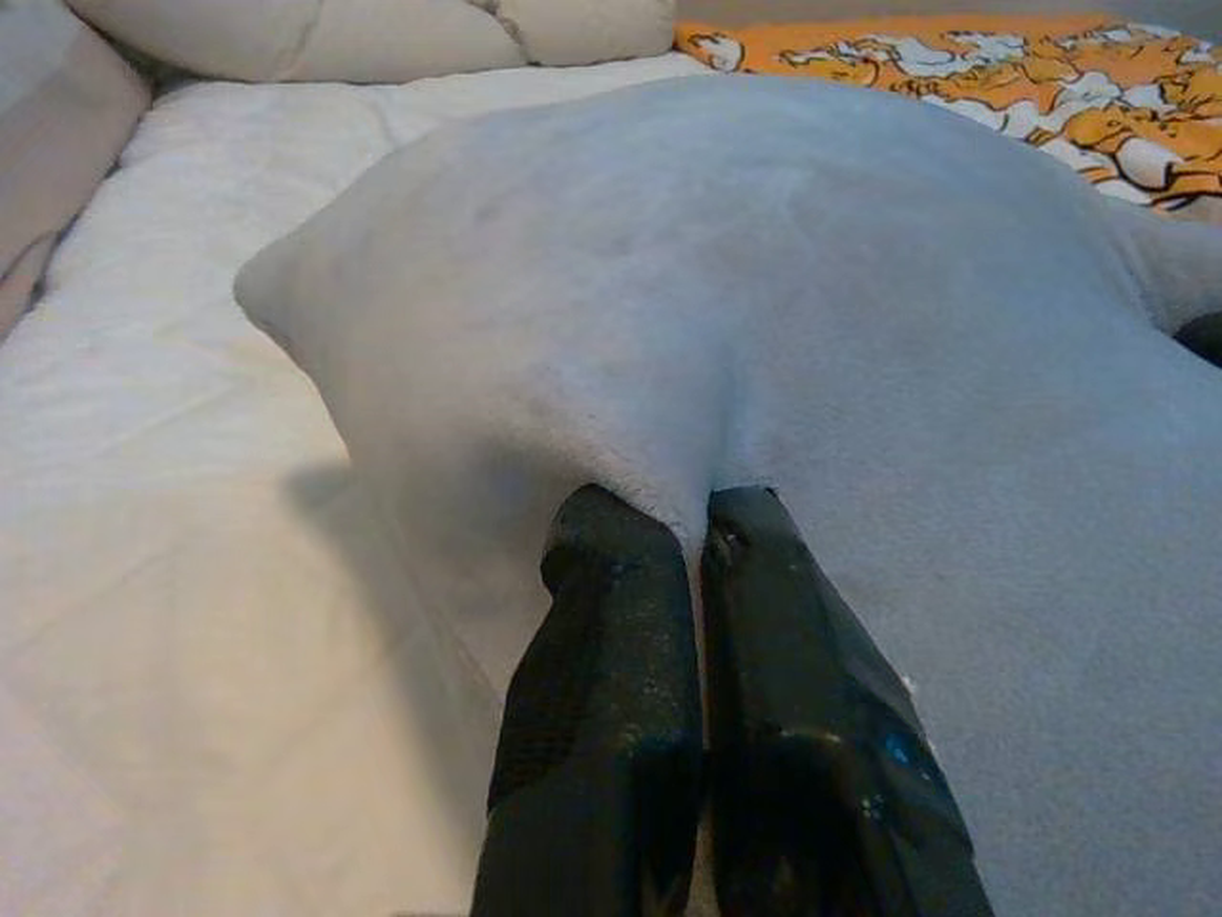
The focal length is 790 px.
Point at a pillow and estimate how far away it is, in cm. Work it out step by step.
Position in the image: (231, 39)
Endpoints: (123, 41), (669, 41)
Size in pixels = 669 − 123 = 546 px
Physical size ≈ 67.6 cm
Distance from the camera = focal length × physical size / size in pixels = 790 × 67.6 / 546 = 97.8 cm
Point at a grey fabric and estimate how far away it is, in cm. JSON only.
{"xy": [684, 287], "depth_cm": 11.8}
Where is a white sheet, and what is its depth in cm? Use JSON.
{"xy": [239, 730], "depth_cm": 29.0}
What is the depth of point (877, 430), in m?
0.115
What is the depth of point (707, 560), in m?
0.079
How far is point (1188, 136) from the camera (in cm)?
84.0
